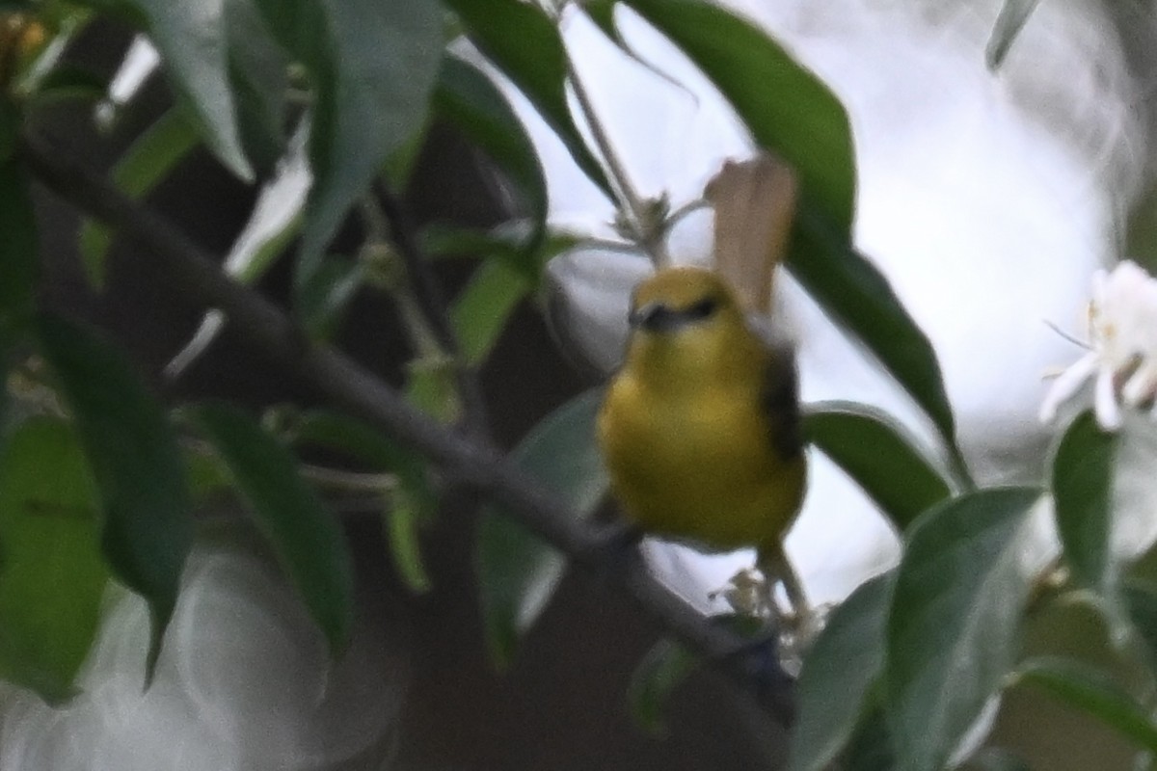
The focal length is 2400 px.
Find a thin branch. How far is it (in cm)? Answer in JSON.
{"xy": [401, 421], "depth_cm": 49.9}
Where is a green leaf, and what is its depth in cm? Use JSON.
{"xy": [128, 467], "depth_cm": 47.0}
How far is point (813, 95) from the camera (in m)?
0.489
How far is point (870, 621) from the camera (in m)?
0.465
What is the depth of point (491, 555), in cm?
53.3
